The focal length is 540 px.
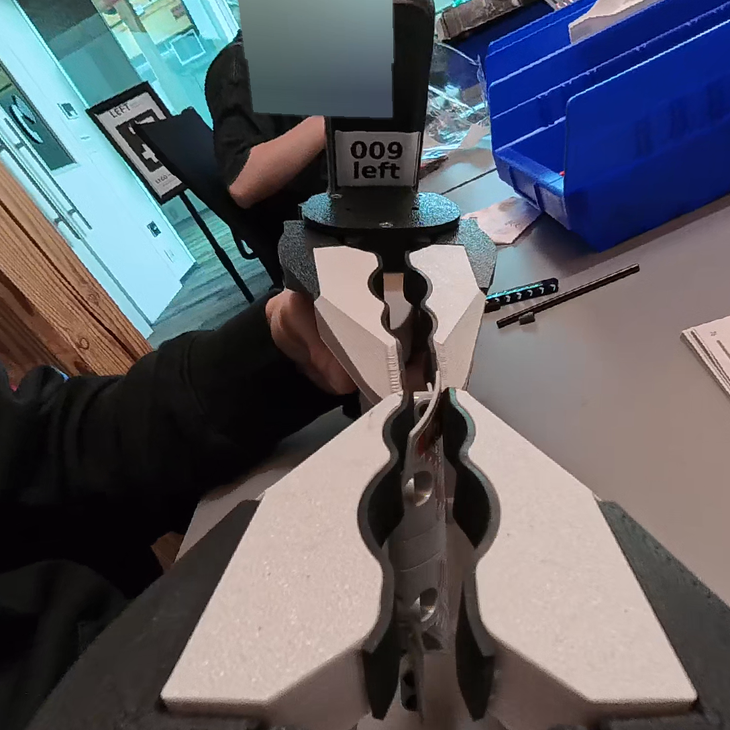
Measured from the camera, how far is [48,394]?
0.410 m

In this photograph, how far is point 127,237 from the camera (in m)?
4.630

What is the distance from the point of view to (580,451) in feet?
0.751

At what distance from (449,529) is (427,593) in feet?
0.285

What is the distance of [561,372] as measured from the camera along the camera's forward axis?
0.287 m

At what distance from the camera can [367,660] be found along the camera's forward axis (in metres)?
0.066

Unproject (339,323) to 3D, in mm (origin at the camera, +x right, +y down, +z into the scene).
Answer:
(-6, -12, 193)

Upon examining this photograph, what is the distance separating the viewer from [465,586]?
7.4cm

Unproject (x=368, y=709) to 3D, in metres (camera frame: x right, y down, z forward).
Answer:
(0.001, 0.049, 0.071)

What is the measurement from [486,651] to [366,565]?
22mm

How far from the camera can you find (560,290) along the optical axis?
0.365m

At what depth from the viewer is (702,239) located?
1.092ft

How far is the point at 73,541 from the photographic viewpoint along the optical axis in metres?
0.371

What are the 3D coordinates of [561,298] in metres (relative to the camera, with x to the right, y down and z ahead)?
(0.132, -0.040, 0.349)
